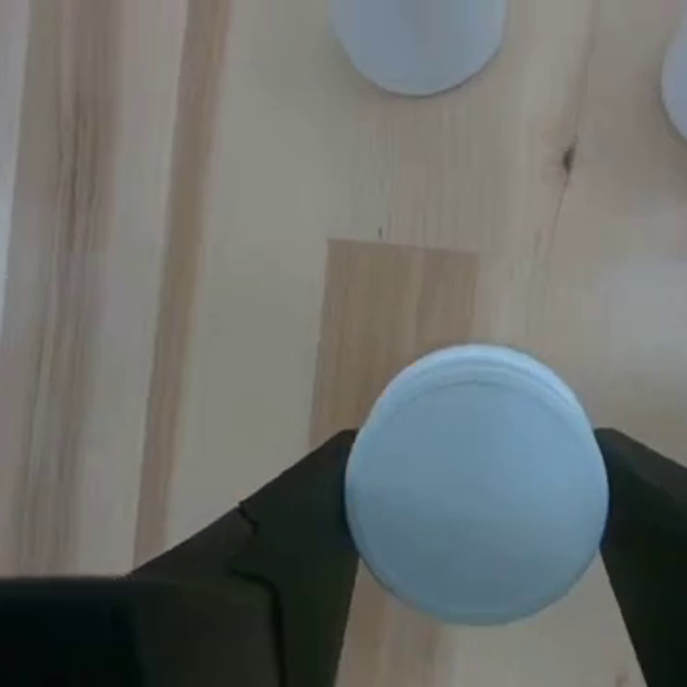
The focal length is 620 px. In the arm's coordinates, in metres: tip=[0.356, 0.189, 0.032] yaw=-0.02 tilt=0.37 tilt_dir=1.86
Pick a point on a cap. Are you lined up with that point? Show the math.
Cap: pixel (380, 500)
Where the gripper would land: (478, 453)
Offset right in the image ≈ -0.012 m
Offset up in the image ≈ -0.001 m
Image right, in the arm's axes = (cos(yaw), sin(yaw)) = (cos(-0.02), sin(-0.02)) = (1.000, -0.020)
Image up, in the arm's axes = (-sin(yaw), cos(yaw)) = (0.020, 1.000)
Move = offset right × image right + offset up × image up = -0.012 × (1.000, -0.020) + (-0.001) × (0.020, 1.000) = (-0.012, -0.001) m
New position = tip + move = (0.356, 0.189) + (-0.012, -0.001) = (0.344, 0.188) m
Distance to move = √((-0.012)² + (-0.001)²) = 0.012 m
Lined up (within 0.02 m)? 0.012 < 0.02, so yes
